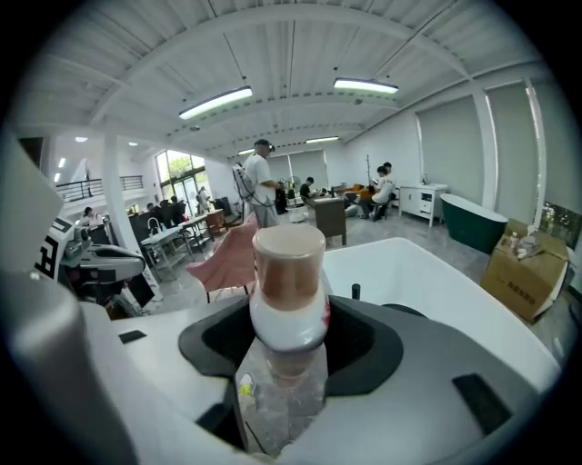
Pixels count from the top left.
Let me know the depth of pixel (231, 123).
9.6 ft
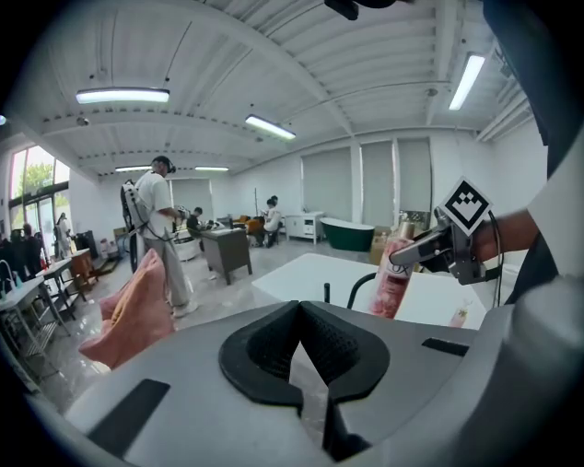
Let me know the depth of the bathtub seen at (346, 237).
10.0 ft
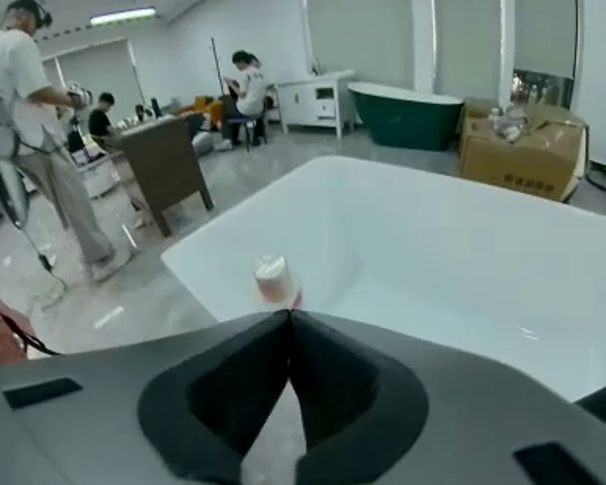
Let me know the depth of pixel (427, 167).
7.0 ft
